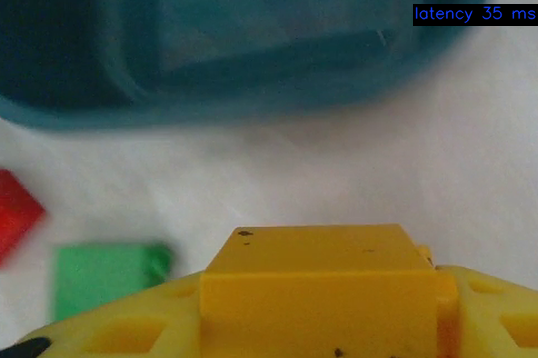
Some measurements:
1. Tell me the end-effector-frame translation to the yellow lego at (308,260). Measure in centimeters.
0.4 cm left, 1.8 cm up, 1.0 cm back
